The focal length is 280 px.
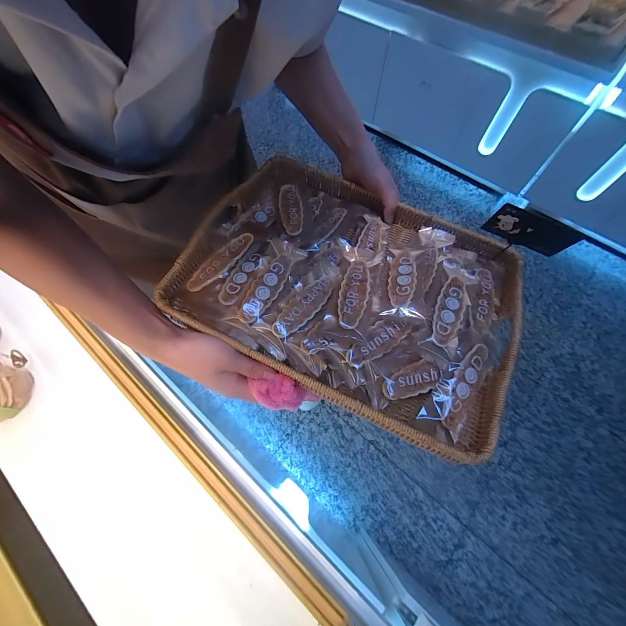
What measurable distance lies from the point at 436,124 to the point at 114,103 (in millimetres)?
1946

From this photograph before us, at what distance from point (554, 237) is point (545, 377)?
1.116 metres

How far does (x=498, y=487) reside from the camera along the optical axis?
0.977m

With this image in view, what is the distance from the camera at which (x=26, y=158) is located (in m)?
0.328

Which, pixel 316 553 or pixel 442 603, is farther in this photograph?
pixel 442 603

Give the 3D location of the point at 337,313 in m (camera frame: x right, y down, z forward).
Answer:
(0.028, 0.001, 0.325)

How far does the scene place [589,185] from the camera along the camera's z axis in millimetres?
1383

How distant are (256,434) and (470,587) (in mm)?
805

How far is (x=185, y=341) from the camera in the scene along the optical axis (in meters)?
0.297

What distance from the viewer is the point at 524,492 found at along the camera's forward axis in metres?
0.977

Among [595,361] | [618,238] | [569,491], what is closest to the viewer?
[569,491]

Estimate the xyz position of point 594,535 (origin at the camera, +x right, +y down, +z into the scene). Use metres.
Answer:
(0.913, 0.723, 0.921)

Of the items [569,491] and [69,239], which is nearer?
[69,239]

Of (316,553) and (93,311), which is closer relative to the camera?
(93,311)

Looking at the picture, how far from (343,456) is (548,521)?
697 millimetres

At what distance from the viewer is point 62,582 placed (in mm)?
183

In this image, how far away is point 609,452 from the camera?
1.025 m

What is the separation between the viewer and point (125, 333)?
287 mm

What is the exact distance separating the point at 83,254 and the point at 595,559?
1527 millimetres

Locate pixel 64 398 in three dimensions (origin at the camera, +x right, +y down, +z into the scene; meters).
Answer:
(-0.462, 0.159, 0.528)

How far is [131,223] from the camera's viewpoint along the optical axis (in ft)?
1.332

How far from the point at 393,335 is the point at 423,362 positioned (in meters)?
0.044

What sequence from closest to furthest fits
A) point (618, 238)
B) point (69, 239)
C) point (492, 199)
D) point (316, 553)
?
1. point (69, 239)
2. point (316, 553)
3. point (618, 238)
4. point (492, 199)
